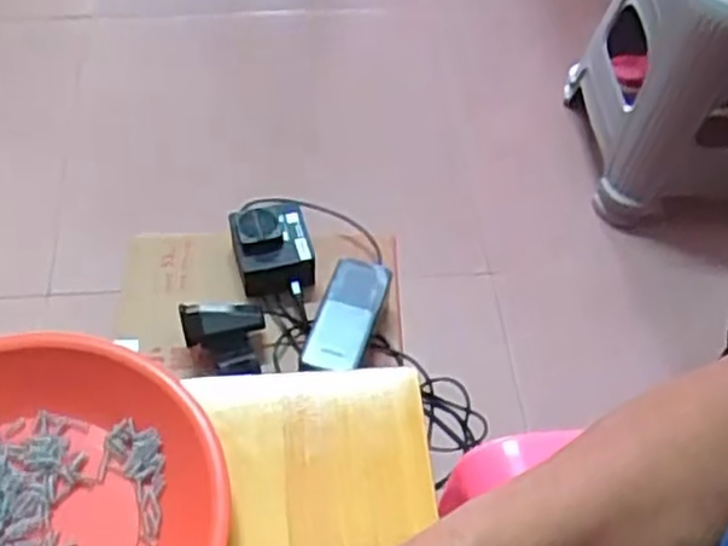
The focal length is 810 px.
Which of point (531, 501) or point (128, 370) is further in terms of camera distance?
point (128, 370)

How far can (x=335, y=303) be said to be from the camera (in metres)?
0.73

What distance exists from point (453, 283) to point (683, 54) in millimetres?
401

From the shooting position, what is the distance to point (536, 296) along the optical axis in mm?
1104

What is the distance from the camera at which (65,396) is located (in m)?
0.41

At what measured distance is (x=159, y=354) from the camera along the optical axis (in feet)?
2.48

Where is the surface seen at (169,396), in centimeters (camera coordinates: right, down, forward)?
(-9.7, 6.2, 40.0)

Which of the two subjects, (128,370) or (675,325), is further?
(675,325)

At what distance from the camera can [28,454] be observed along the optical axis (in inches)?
15.61

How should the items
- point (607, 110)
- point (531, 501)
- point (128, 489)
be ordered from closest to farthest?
point (531, 501) → point (128, 489) → point (607, 110)

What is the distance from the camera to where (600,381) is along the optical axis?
3.587 feet

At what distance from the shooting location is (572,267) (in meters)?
1.13

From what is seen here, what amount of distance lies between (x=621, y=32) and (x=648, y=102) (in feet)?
0.88

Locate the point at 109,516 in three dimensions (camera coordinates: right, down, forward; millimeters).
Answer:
(-124, 119, 385)

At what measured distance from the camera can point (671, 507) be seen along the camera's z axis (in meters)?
0.34

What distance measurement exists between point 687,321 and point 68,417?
92.8cm

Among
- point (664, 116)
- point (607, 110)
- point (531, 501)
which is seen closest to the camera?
point (531, 501)

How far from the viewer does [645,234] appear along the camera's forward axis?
3.850 feet

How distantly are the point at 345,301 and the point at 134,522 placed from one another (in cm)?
37.3

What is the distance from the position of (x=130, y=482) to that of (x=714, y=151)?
0.97 metres

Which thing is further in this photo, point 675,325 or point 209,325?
point 675,325

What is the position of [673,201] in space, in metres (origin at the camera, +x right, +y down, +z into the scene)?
(0.437, -0.100, 1.164)

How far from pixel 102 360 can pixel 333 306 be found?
335 millimetres
